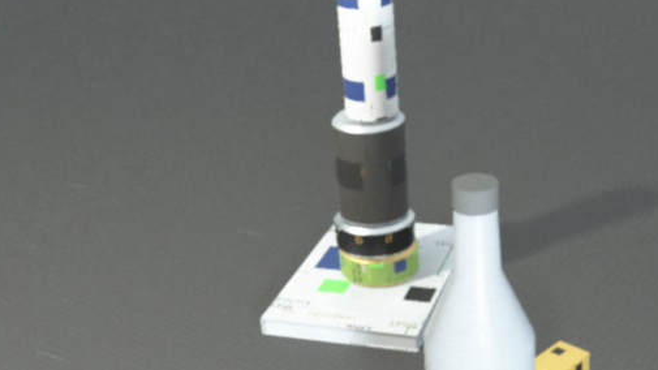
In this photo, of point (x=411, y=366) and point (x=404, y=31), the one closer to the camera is point (x=411, y=366).
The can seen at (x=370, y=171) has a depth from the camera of 1.13 m.
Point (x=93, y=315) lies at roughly 1.22 m from the camera.
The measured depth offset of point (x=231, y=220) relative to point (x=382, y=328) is 0.30 m.
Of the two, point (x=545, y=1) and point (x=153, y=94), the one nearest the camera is point (x=153, y=94).
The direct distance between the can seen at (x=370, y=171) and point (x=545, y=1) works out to 1.22 m.
